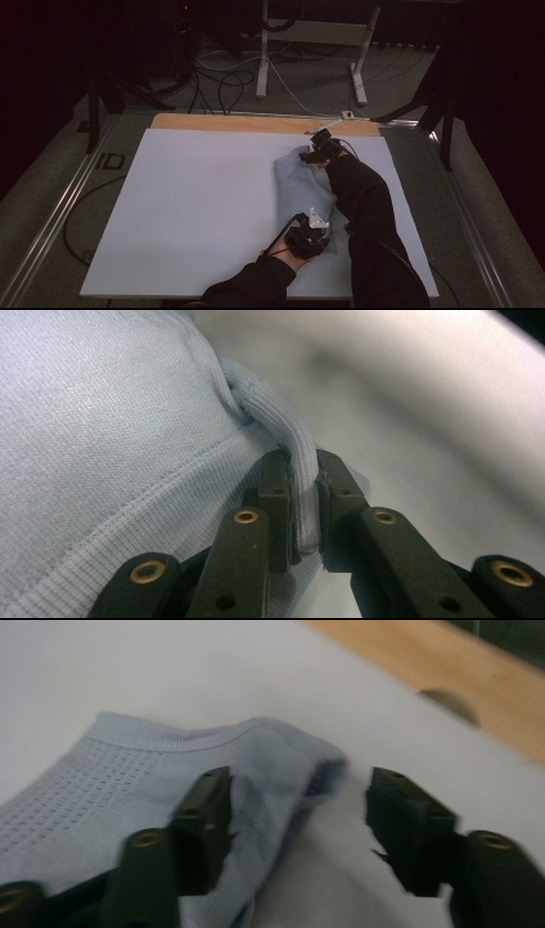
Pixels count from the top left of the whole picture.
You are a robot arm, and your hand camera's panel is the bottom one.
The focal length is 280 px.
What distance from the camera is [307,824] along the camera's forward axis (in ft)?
0.46

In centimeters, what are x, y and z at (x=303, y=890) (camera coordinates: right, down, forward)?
(1.5, 5.3, 12.8)

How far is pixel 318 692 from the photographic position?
0.17 m

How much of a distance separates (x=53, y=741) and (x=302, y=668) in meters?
0.15

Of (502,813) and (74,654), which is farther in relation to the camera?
(74,654)

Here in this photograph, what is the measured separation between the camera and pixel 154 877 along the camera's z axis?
0.171 feet

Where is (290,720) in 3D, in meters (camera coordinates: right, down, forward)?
(0.011, -0.032, 0.163)

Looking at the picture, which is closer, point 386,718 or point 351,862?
point 351,862

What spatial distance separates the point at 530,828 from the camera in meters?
0.14

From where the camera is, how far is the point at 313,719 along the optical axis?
164 mm

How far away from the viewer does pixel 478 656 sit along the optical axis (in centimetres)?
21.3

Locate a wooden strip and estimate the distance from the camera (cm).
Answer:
(450, 671), 20.6 cm

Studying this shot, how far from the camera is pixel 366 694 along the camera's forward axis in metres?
0.17

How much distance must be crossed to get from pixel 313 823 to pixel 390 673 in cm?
13.5

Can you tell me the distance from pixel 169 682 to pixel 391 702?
0.14 metres

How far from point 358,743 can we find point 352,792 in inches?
1.20

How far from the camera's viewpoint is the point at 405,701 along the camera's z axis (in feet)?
0.57
